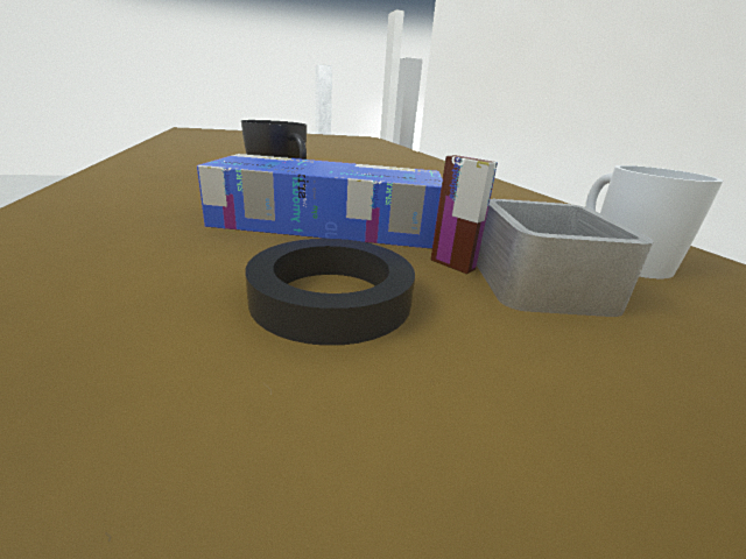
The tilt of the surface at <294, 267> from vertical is 0°.
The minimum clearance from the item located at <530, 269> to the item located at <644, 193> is 3 centimeters.
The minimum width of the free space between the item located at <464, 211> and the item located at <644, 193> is 13 centimeters.
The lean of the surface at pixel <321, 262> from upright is 0°.
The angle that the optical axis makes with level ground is 26°.
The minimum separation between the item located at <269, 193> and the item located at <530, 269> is 4 centimeters.
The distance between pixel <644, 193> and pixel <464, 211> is 15 centimeters.
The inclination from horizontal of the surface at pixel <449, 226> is 90°.
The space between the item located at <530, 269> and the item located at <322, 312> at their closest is 7 centimeters.
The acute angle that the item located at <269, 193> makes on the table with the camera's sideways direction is 5°.
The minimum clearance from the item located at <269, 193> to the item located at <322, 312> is 6 centimeters.
